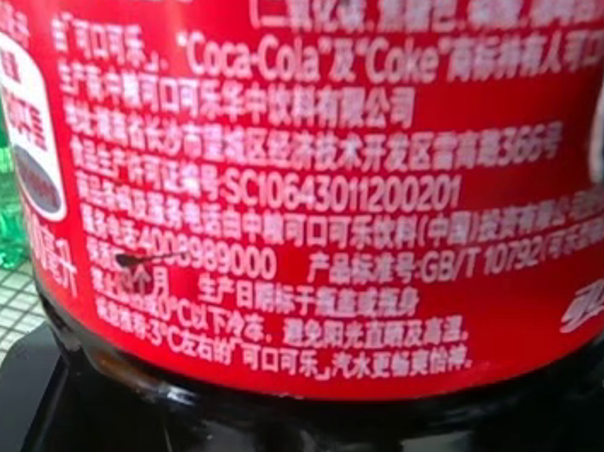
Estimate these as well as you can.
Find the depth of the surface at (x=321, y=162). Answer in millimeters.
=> Roughly 49 mm.
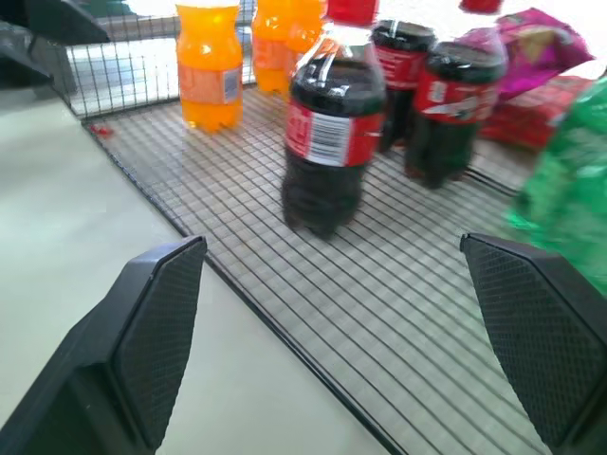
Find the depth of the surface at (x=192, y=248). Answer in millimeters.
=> Roughly 89 mm.
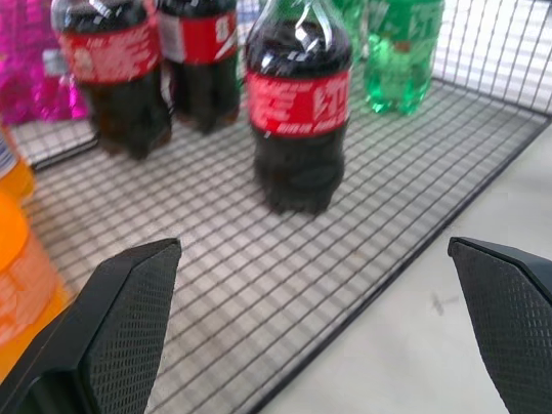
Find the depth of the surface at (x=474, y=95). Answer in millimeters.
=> Roughly 393 mm.
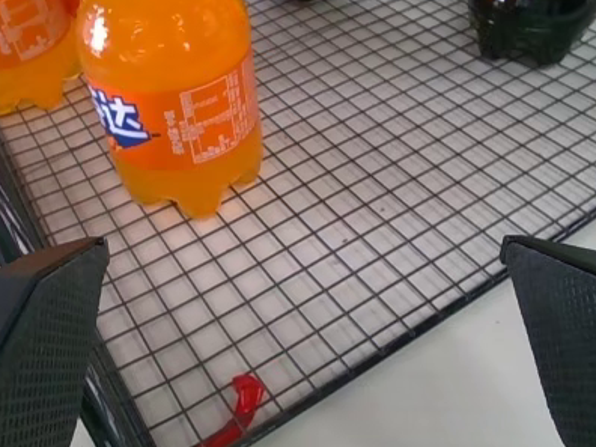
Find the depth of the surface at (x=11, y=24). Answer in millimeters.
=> Roughly 253 mm.
